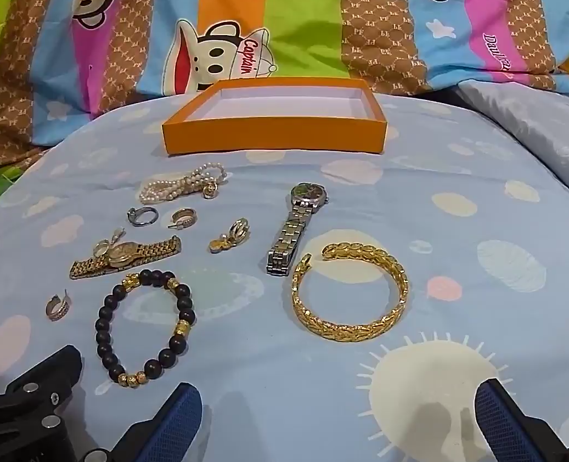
Estimate depth: pixel (131, 266).
=> roughly 0.192 m
Pixel (551, 411) — depth?
=> roughly 0.098 m
Okay, how far behind pixel (193, 257) does pixel (325, 56) sit?
=> roughly 0.391 m
Measure how far the striped pillow at (282, 6) and the silver watch at (296, 234) are from each other.
=> roughly 0.579 m
